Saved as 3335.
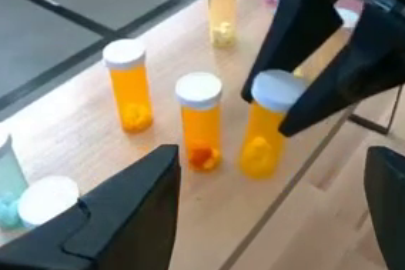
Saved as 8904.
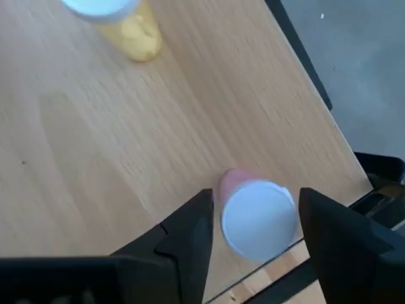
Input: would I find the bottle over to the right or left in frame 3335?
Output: left
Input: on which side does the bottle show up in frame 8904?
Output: left
